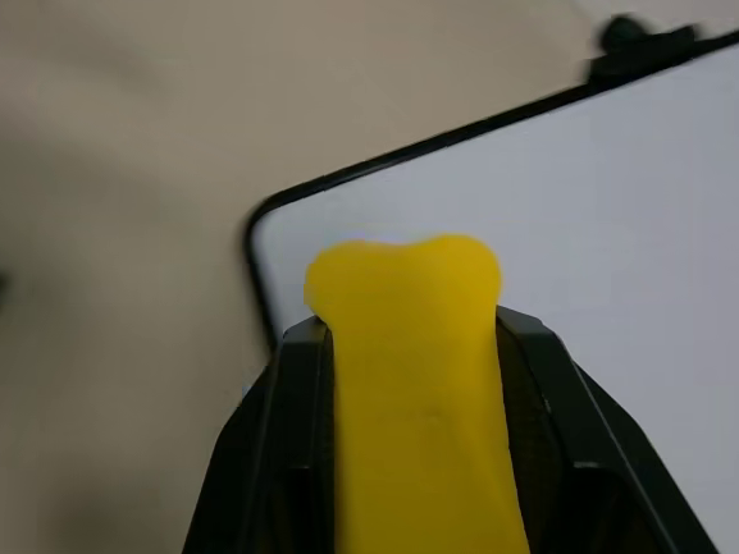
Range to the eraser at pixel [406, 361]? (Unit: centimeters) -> 8.7 cm, roughly.
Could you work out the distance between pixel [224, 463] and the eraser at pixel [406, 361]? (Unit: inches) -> roughly 1.4 in
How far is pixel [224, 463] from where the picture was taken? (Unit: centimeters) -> Maybe 6.2 cm.
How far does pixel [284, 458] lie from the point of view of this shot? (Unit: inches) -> I'd say 2.4 in.
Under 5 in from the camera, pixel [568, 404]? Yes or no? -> yes
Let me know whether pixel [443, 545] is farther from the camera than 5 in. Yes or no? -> no
